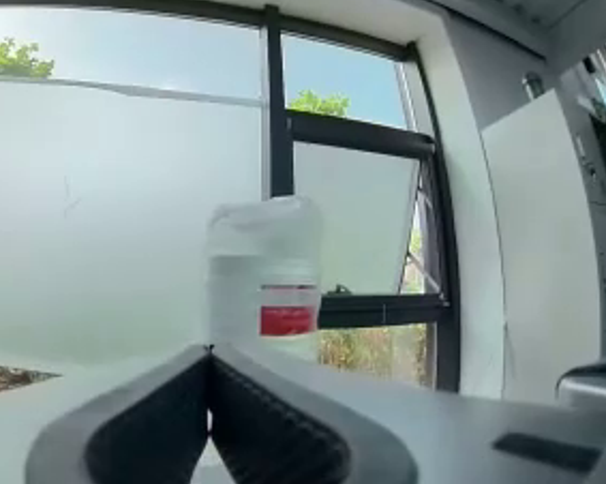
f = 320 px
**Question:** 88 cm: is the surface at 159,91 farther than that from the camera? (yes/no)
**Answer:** Yes

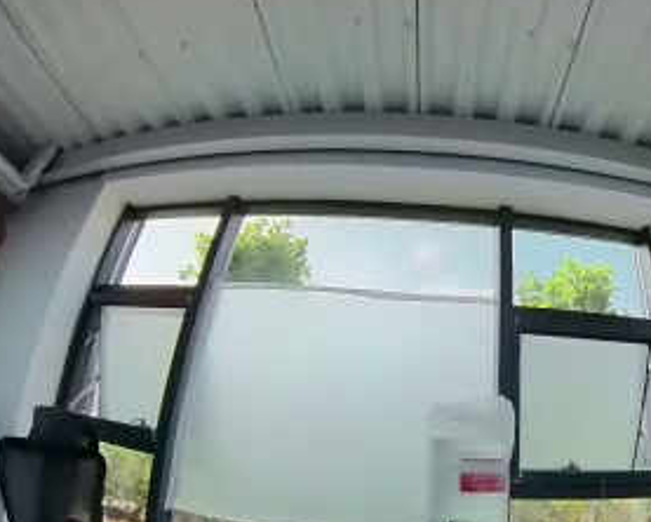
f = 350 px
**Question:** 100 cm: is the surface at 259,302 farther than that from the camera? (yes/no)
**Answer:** Yes

